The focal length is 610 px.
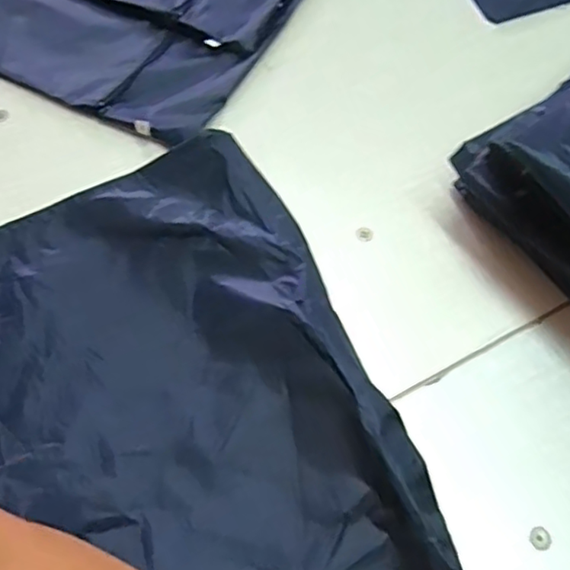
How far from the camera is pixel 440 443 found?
0.41 meters

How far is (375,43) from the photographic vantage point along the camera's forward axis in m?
0.57

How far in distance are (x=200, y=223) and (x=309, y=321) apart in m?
0.12

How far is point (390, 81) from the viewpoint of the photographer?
55.0cm

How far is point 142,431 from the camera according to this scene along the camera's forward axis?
40.7 centimetres

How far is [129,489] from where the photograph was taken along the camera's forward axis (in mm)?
393

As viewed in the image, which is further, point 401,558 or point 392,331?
point 392,331

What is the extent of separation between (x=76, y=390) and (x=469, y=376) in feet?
0.90

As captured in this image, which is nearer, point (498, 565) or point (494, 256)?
point (498, 565)

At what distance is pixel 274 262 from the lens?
0.44 m

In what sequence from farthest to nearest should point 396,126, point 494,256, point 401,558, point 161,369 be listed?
1. point 396,126
2. point 494,256
3. point 161,369
4. point 401,558

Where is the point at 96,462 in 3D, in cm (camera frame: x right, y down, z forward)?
(-12.0, 11.2, 39.7)

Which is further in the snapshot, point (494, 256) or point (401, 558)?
point (494, 256)

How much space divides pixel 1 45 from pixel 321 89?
0.29m

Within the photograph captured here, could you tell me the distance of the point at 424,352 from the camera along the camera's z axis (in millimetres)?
443

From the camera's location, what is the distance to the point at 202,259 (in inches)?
17.79

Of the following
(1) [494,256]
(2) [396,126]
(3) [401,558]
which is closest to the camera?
(3) [401,558]

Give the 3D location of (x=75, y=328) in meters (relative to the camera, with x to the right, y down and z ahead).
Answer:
(-0.149, 0.030, 0.437)

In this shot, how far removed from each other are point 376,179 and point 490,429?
0.709ft

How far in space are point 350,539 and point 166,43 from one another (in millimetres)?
445

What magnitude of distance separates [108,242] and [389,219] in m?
0.22

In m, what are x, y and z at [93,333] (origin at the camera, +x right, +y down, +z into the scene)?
(-0.135, 0.034, 0.436)

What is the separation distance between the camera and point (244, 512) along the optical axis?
15.34 inches
